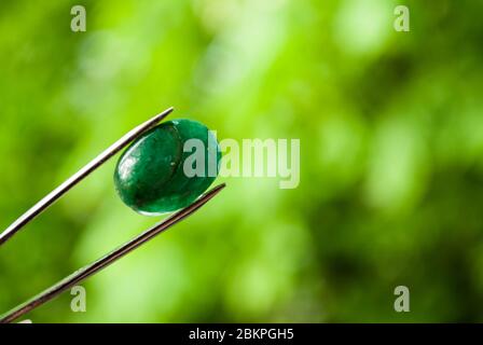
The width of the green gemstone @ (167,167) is 0.010 m.
